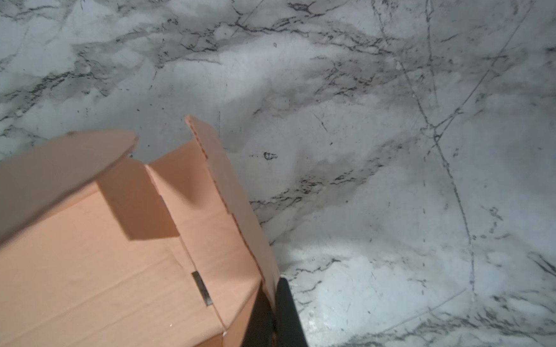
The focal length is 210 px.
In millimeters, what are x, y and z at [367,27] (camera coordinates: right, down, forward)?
(56, -85, 132)

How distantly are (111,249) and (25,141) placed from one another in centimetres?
12.4

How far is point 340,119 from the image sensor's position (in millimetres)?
133

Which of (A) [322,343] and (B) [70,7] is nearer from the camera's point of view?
(A) [322,343]

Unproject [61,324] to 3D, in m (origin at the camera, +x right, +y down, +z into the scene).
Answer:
(-0.127, 0.083, 0.125)

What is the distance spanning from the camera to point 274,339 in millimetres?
64

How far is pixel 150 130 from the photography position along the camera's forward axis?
0.150 metres

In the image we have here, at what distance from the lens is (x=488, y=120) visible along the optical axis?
4.83 inches

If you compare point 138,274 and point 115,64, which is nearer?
point 138,274

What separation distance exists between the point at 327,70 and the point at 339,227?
93 mm

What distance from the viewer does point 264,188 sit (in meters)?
0.139

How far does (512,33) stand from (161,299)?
0.248 m

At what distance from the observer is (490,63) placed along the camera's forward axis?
12.3cm

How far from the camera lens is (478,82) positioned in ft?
0.405

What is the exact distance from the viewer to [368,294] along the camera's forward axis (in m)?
0.130

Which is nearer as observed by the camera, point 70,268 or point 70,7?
point 70,268

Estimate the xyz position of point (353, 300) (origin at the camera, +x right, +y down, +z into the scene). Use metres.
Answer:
(0.046, 0.072, 0.131)

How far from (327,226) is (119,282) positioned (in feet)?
0.415

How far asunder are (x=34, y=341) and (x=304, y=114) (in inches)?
8.06

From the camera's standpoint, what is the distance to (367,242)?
0.428ft

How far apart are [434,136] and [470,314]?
97mm
